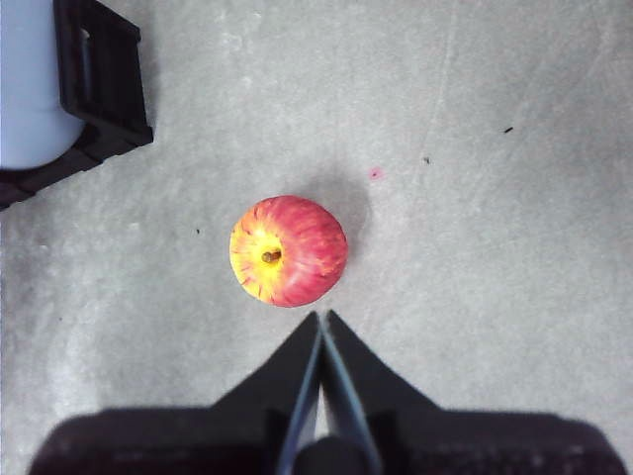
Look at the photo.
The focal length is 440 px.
The distance between the lens and the apple near 289,250 is 270 millimetres.
The apple near 289,250 and the surface at 484,317 sit about 128 millimetres from each other.
The surface at 387,301 sits 305 millimetres from the camera.
The estimated distance from the surface at 387,301 to the surface at 45,243 is 367 millimetres.
The distance between the lens and the surface at 137,436 is 53 millimetres.
